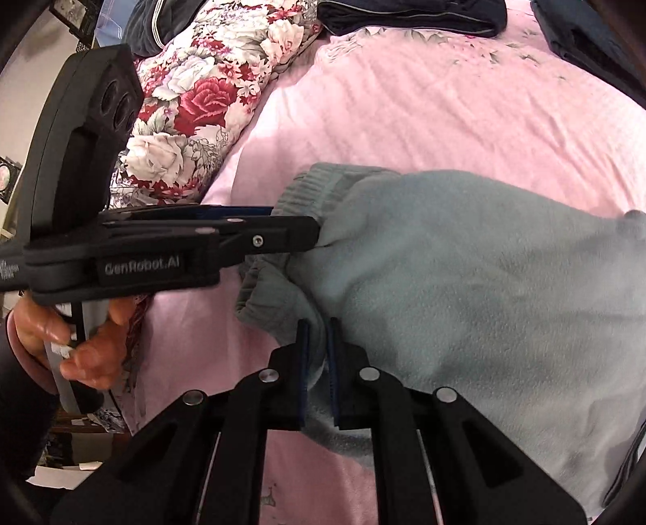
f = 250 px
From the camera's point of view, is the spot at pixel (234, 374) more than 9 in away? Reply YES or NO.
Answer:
NO
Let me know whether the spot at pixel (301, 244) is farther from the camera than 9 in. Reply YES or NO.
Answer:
NO
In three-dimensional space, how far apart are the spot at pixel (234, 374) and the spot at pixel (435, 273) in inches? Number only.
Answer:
5.2
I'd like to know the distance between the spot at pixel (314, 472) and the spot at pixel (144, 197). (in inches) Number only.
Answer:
9.8
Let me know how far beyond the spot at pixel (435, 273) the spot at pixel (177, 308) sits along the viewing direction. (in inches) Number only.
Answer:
3.2
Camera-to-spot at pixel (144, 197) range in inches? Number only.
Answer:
7.2
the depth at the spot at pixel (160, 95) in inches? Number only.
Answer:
6.6
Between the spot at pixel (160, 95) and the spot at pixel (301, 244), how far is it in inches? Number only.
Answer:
8.8
